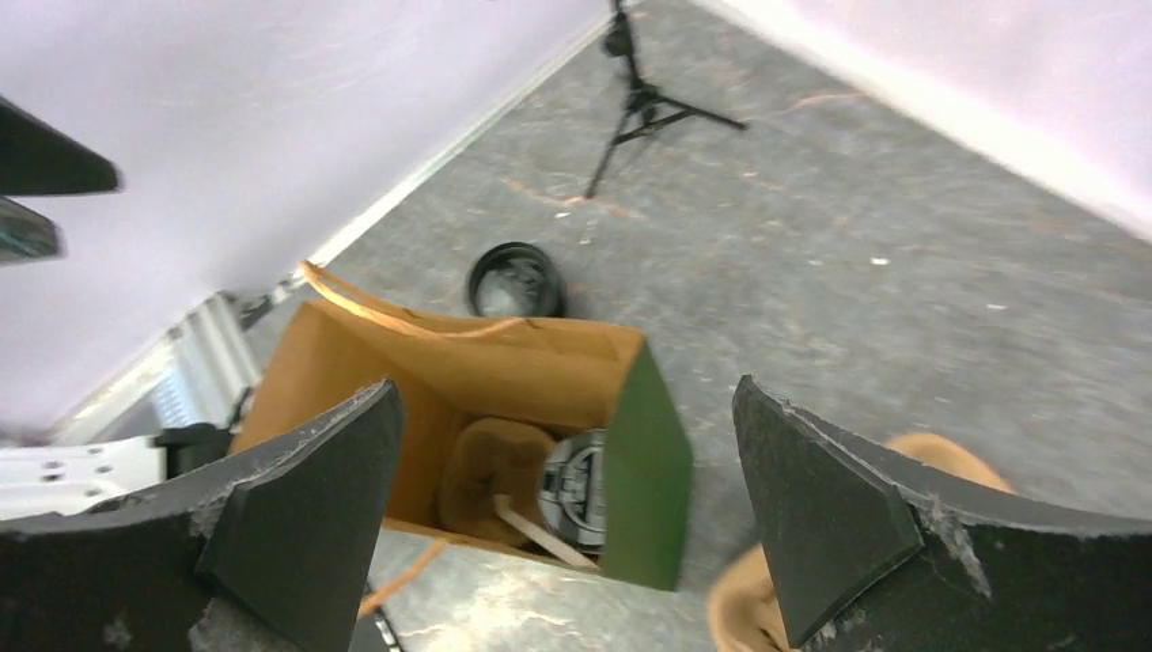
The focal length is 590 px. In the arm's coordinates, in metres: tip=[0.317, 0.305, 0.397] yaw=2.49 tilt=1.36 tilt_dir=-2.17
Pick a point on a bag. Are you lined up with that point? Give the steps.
Bag: at (561, 374)
Going straight down, the gripper lands at: (690, 551)
Error right in the image ≈ -0.058 m
Error up in the image ≈ 0.091 m
Image right, in the arm's axes = (cos(yaw), sin(yaw)) = (cos(2.49), sin(2.49)) = (-0.795, 0.606)
Image up, in the arm's axes = (-sin(yaw), cos(yaw)) = (-0.606, -0.795)
Move = error right * image right + error up * image up = -0.058 * (-0.795, 0.606) + 0.091 * (-0.606, -0.795) = (-0.009, -0.107) m
Goal = tip + move = (0.317, 0.305) + (-0.009, -0.107) = (0.308, 0.198) m
Distance to move = sqrt((-0.009)^2 + (-0.107)^2) = 0.107 m
Lined up (within 0.02 m)? 0.107 >= 0.02, so no
